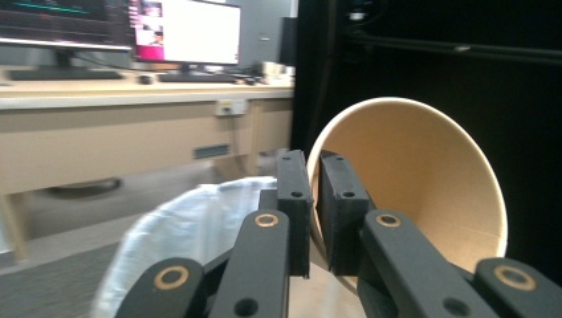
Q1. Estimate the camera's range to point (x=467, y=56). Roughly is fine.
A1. 1.0 m

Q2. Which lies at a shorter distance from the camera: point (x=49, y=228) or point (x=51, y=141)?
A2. point (x=51, y=141)

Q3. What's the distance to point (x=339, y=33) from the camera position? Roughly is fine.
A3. 1.4 m

